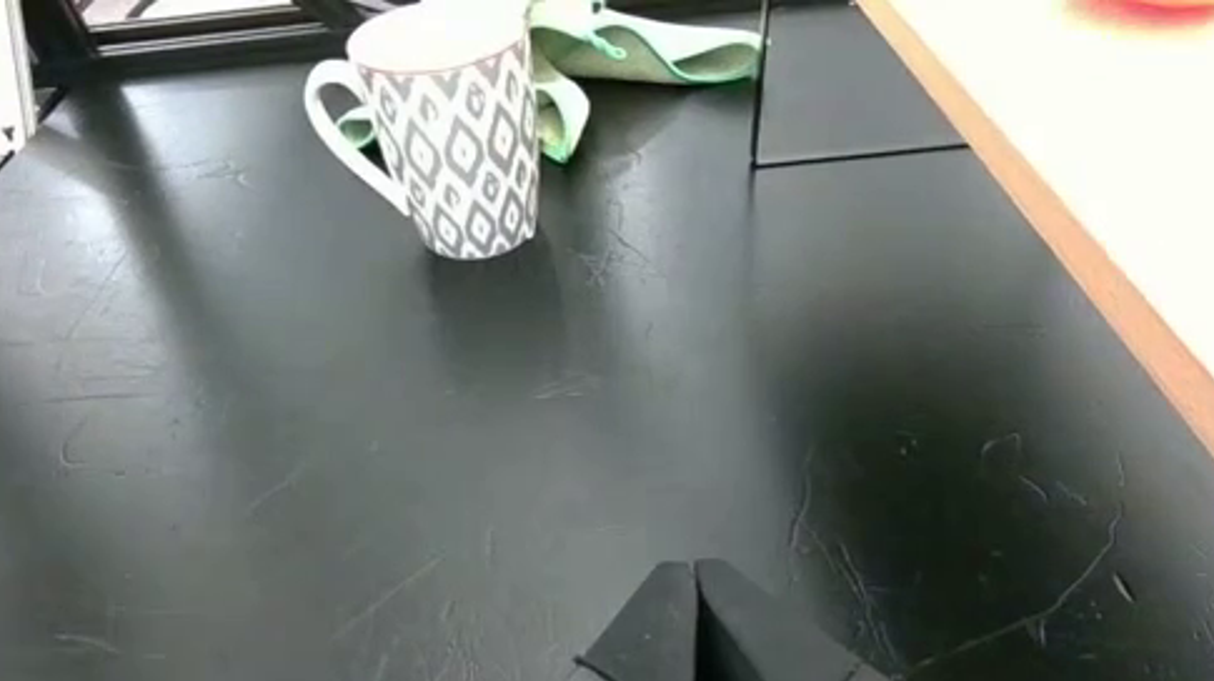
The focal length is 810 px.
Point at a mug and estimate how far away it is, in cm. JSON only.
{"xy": [436, 71], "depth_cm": 35.1}
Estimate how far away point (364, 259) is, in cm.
43.7
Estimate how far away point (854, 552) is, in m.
0.288
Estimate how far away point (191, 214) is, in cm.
48.5
